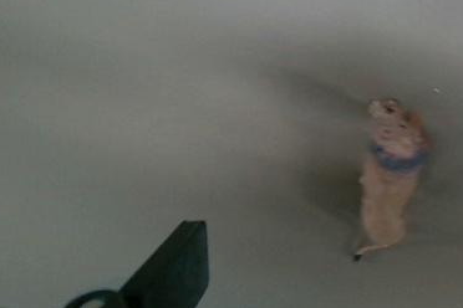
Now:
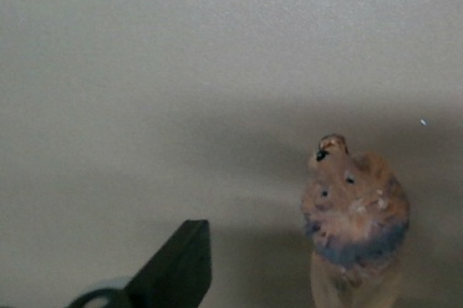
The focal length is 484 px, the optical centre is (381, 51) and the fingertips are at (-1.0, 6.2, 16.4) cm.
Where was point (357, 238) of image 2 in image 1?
[406, 156]
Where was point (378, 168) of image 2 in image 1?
[415, 120]
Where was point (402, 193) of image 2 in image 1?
[427, 135]
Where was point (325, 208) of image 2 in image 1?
[387, 138]
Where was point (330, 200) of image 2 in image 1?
[392, 135]
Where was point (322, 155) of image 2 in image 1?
[388, 110]
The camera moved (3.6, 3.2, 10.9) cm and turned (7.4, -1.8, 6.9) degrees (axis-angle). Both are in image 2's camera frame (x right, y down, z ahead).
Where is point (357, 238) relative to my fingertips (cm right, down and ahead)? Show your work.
Match in image 1: (406, 156)
Lens distortion: small
Corrected for the turn = (406, 156) rotated by (-7.4, 1.8, -6.9) degrees = (439, 219)
Parallax in x = 439 − 357 = 82 px
Pixels from centre = 439 − 381 = 58 px
Depth = (focal length × move right − pixels from centre × move ahead) / parallax = (484 × 3.6 − 58 × 10.9) / 82 = (1742.4 − 632.2) / 82 = 1110.2 / 82 = 13.5 cm
Right of the camera = (x − centre x) × depth / focal length = (357 − 381) × 13.5 / 484 = -0.7 cm
Down from the camera = (y − centre y) × depth / focal length = (238 − 51) × 13.5 / 484 = 5.2 cm
From the fingertips = (right, down, depth) − fingertips = (-0.7, 5.2, 13.5) − (-1.0, 6.2, 16.4) = (0.3, -1.0, -2.9) cm
Between the fingers? maybe
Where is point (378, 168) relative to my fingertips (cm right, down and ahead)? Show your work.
Match in image 1: (415, 120)
Lens distortion: small
Corrected for the turn = (415, 120) rotated by (-7.4, 1.8, -6.9) degrees = (444, 180)
Parallax in x = 444 − 378 = 66 px
Pixels from centre = 444 − 381 = 63 px
Depth = (focal length × move right − pixels from centre × move ahead) / parallax = (484 × 3.6 − 63 × 10.9) / 66 = (1742.4 − 686.7) / 66 = 1055.7 / 66 = 16.0 cm
Right of the camera = (x − centre x) × depth / focal length = (378 − 381) × 16.0 / 484 = -0.1 cm
Down from the camera = (y − centre y) × depth / focal length = (168 − 51) × 16.0 / 484 = 3.9 cm
From the fingertips = (right, down, depth) − fingertips = (-0.1, 3.9, 16.0) − (-1.0, 6.2, 16.4) = (0.9, -2.3, -0.4) cm
Between the fingers? no
